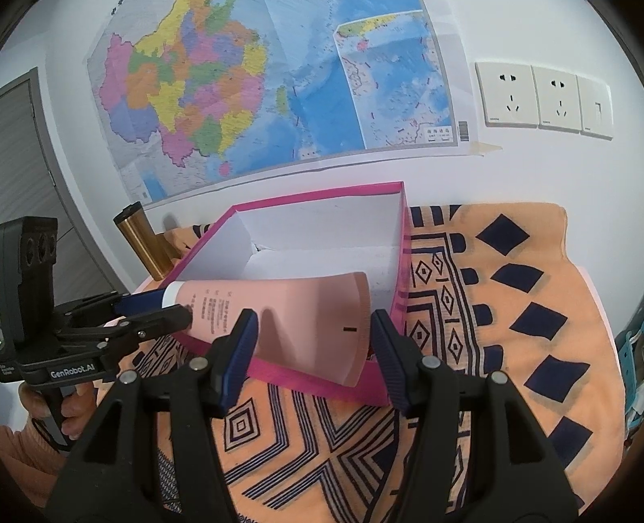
Q: Estimate the camera's range to the gold cylinder seen at <144, 240>. No need to be exact.
A: The depth is 47 cm.
Q: At what distance from the camera does the point at <363, 284> appear? No need to be exact.
A: About 13 cm from the camera.
Q: Check which of the point at <215, 232> and the point at <321, 70> is farther from the camera.
A: I'd go with the point at <215, 232>.
Q: Checking: how far is the box seen at <322, 193> from my camera right now? No need to be exact.
A: About 34 cm.
Q: Which has the larger depth value, the point at <249, 344> or the point at <255, 258>?
A: The point at <255, 258> lies farther out.
Q: Depth-wise, which is further back, the point at <430, 299> or the point at <127, 270>?
A: The point at <127, 270> sits farther back.
Q: How far is the box seen at <322, 193> located from the gold cylinder seen at <144, 240>? No need to be exact.
A: I get 44 cm.
